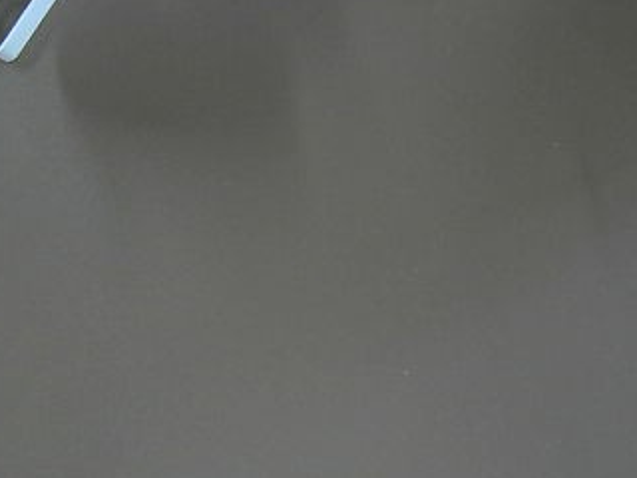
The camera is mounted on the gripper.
Input: Say the depth of pixel [134, 463]. (in centimeters) Reply in plain English.
Output: 44.4 centimetres or so.
Input: How far from pixel [580, 421] is pixel [52, 255], in centimeters? Reply in plain English.
Output: About 26.0 centimetres, straight-line.
Input: Please verify whether the lens is less than 100 centimetres from pixel [52, 255]. (Y/N)
Output: Y
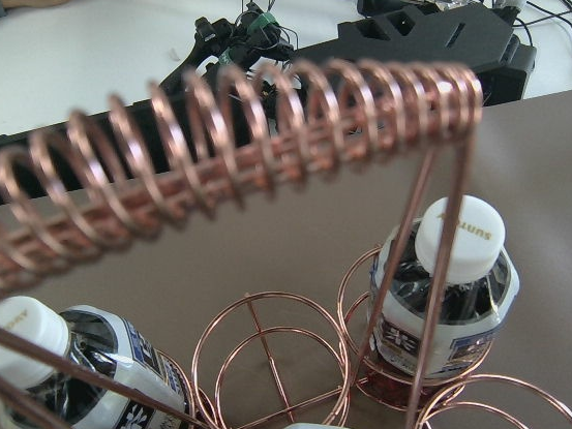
Input: Say the depth of pixel [461, 263]. (in centimeters) Reply in plain English.
Output: 18.4 centimetres or so.
Input: How far from pixel [382, 148] is pixel [424, 125], in centimeters? Reply in plain English.
Output: About 0.7 centimetres, straight-line.
Input: Please verify whether the lens is less than 4 centimetres from pixel [424, 125]. (Y/N)
Output: N
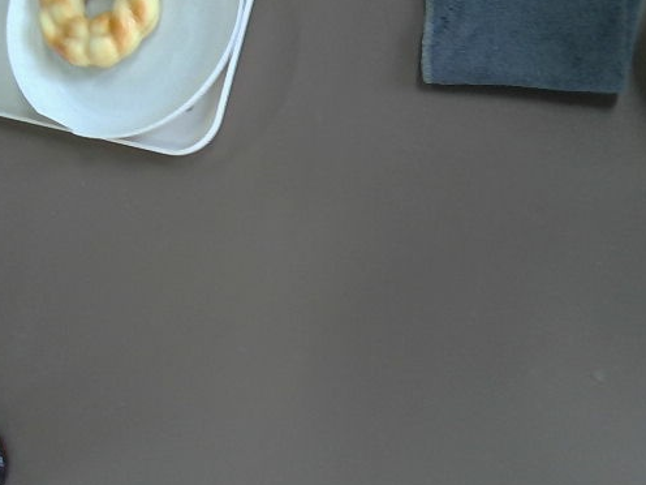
Input: Say the depth of pixel [134, 261]. (in centimeters) Reply in plain English.
Output: 44.5 centimetres or so.
Input: How far from pixel [426, 330] is pixel [202, 260], in centimeters? Reply in plain English.
Output: About 16.5 centimetres, straight-line.
Input: Please verify whether the lens is less than 19 centimetres from pixel [390, 90]. (Y/N)
Output: N
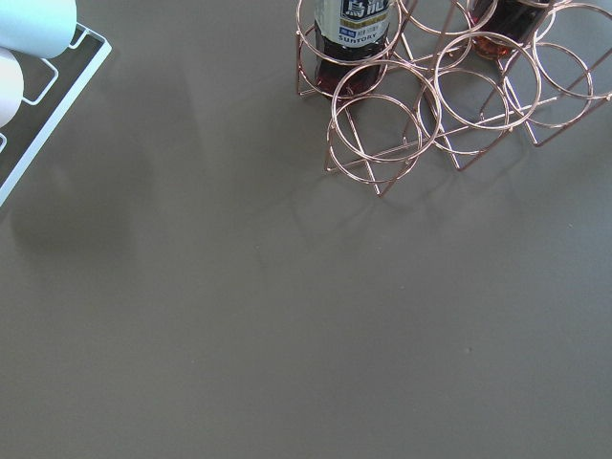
Input: Say the depth of pixel [225, 293]. (in centimeters) Reply in plain English.
Output: 43.8 centimetres or so.
Input: How far from pixel [511, 60] is pixel [130, 370], in centimeters? Reply in plain English.
Output: About 48.5 centimetres, straight-line.
Input: Please verify whether the lens is less than 20 centimetres from pixel [67, 370]. (Y/N)
Output: N
